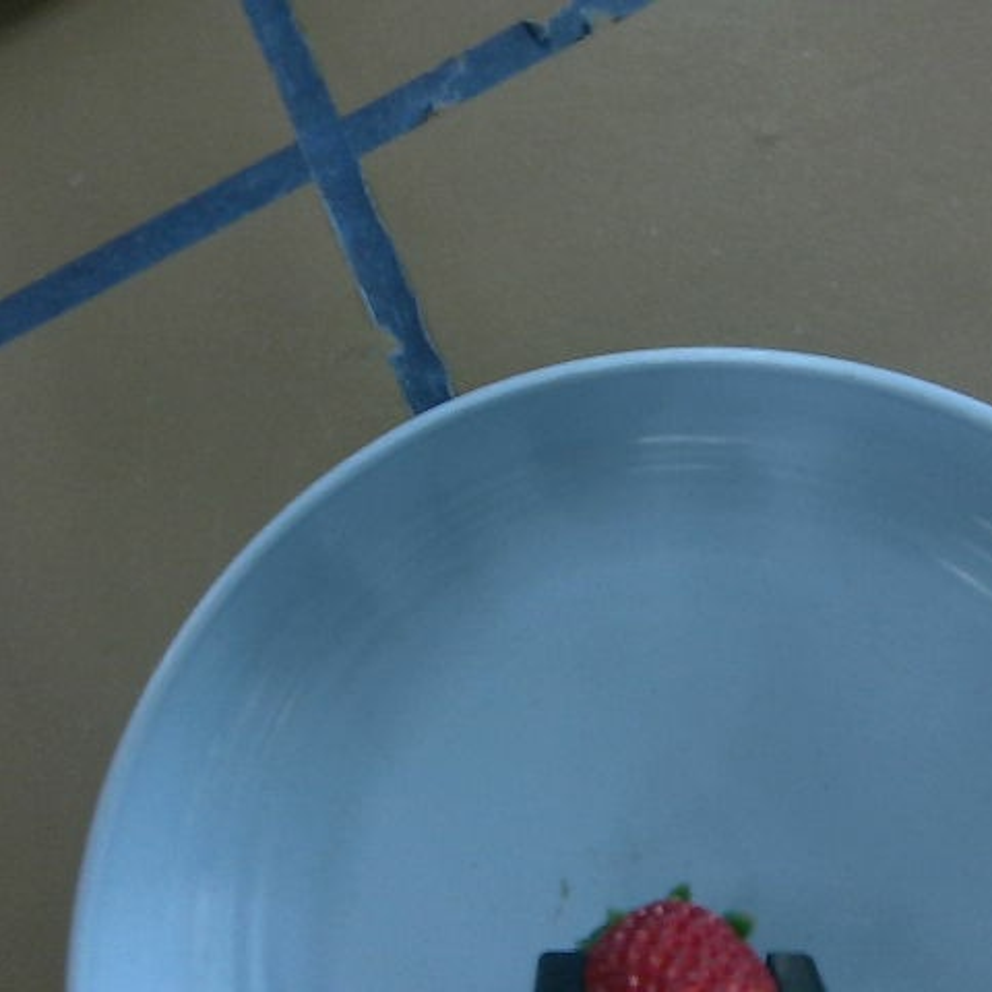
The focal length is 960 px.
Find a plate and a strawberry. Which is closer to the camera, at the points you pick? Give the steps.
Plate: at (792, 635), depth ≈ 16.2 cm
Strawberry: at (672, 945), depth ≈ 13.5 cm
Comparison: 13.5 < 16.2
Closer: strawberry
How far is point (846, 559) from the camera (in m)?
0.161
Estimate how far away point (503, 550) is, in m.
0.168
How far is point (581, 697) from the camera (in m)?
0.167
